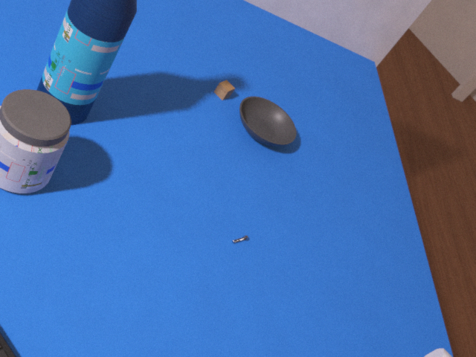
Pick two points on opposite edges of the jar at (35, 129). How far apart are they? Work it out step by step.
True span ≈ 12.0 cm
Edges: (35, 90), (35, 191)
Span in the image = 191 − 90 = 101 px
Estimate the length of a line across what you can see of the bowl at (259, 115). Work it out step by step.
True span ≈ 10.4 cm
Edges: (243, 99), (287, 143)
Span in the image = √((287 − 243)² + (143 − 99)²) = 62 px
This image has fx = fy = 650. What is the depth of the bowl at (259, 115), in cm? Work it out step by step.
Distance = focal length × true span / span in the image = 650 × 10.4 / 62 = 109.0 cm
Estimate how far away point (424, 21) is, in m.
3.71
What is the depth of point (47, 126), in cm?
71.9
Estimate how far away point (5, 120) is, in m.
0.70
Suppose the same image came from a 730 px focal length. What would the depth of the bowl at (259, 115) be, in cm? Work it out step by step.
Distance = focal length × true span / span in the image = 730 × 10.4 / 62 = 122.5 cm
